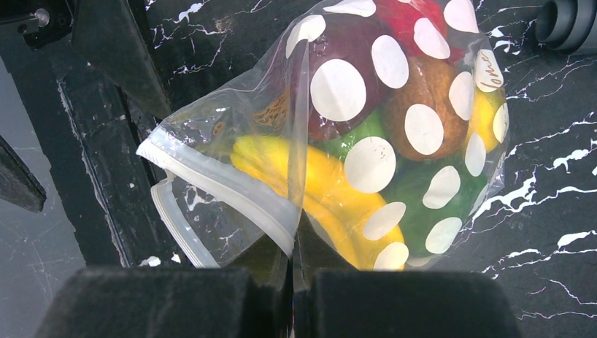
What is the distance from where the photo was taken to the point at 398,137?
151mm

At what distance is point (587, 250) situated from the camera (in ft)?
0.920

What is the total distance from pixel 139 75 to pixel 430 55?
171 millimetres

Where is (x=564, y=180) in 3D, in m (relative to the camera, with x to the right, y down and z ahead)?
(0.236, 0.010, 0.280)

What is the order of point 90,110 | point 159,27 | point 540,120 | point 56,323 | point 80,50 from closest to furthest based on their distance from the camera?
point 56,323, point 80,50, point 540,120, point 159,27, point 90,110

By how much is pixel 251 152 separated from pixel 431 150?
0.090 m

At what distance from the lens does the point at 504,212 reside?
0.952ft

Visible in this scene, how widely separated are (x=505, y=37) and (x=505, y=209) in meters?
0.153

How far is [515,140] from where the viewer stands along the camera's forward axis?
0.932 feet

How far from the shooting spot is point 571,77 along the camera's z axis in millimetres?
273

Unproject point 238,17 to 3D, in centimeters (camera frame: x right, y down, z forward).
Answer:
(-6.1, -15.4, 32.0)

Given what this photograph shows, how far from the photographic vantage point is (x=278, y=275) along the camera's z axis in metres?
0.072

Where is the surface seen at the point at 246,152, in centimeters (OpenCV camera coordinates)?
(-2.2, -0.7, 13.5)

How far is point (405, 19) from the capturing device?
0.551 feet

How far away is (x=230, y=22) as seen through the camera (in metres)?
0.322

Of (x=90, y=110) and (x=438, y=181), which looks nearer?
(x=438, y=181)

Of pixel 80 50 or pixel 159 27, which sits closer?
pixel 80 50

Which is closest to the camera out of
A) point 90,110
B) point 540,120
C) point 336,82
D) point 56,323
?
point 56,323

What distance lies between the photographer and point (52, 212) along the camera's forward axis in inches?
14.80

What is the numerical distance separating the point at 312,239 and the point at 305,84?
0.070 m

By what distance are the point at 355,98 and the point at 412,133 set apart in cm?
3.4

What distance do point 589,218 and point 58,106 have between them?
1.828 ft
